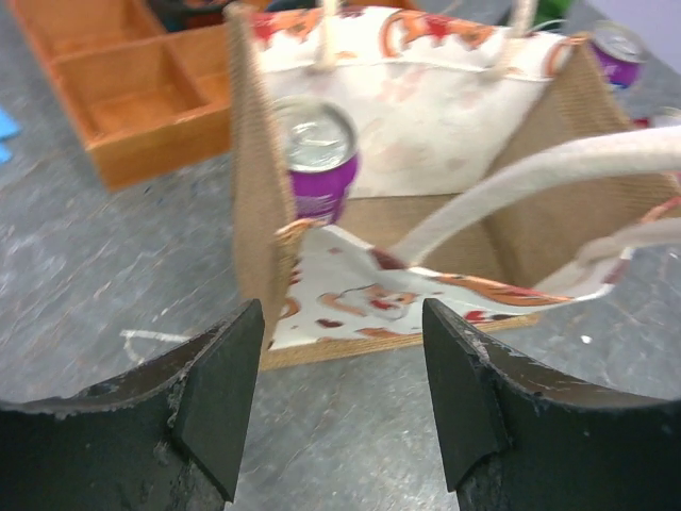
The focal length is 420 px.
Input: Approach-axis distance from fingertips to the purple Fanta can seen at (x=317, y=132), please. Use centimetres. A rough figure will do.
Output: 11
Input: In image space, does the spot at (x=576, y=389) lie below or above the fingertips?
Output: below
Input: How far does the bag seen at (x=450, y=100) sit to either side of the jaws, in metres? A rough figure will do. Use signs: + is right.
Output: 0.07
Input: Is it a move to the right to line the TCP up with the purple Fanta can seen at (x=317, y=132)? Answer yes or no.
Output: no
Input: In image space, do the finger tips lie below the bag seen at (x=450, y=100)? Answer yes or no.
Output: yes
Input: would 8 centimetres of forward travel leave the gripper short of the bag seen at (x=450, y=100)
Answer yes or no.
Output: yes
